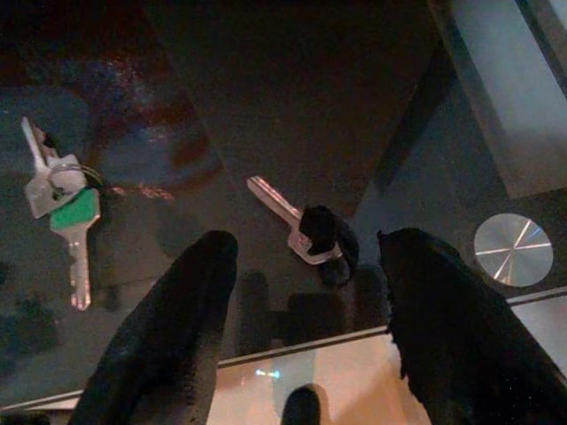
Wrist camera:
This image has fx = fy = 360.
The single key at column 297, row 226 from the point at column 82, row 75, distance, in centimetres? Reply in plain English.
Straight line: 14.0 centimeters.
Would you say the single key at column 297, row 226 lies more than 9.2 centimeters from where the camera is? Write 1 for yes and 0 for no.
1
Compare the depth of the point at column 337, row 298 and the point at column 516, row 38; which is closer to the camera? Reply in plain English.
The point at column 337, row 298 is the nearer one.
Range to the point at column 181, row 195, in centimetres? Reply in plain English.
It's roughly 16.2 centimeters from the lens.
